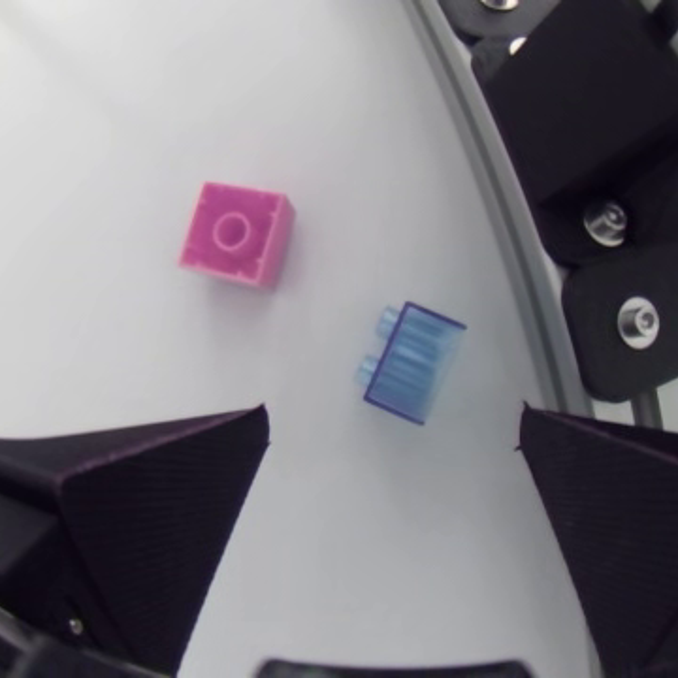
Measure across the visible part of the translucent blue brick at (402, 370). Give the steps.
Physical span ≈ 3.1 cm
Edges: (385, 409), (429, 310)
Apparent span = √((429 - 385)² + (409 - 310)²) = 108 px
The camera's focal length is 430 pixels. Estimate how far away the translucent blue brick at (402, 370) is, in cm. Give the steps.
Depth = focal length · physical span / apparent span = 430 · 3.1 / 108 = 12.3 cm
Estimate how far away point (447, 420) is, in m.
0.148
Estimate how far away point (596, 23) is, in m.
0.075
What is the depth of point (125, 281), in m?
0.154
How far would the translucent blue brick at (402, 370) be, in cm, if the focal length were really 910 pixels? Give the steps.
Depth = focal length · physical span / apparent span = 910 · 3.1 / 108 = 26.1 cm
